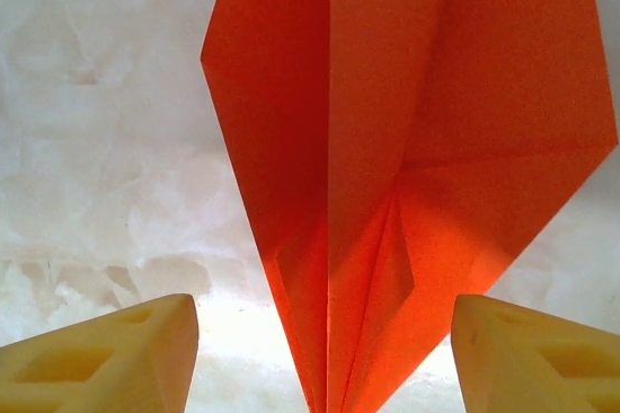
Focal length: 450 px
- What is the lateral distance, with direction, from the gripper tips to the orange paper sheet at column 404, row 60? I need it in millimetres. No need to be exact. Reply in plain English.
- 17 millimetres right to line up with the orange paper sheet.
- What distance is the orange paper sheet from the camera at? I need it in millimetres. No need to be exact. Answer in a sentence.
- I'd estimate 98 millimetres.
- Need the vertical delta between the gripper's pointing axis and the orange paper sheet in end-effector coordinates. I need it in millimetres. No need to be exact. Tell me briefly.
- Target offset 47 millimetres up.
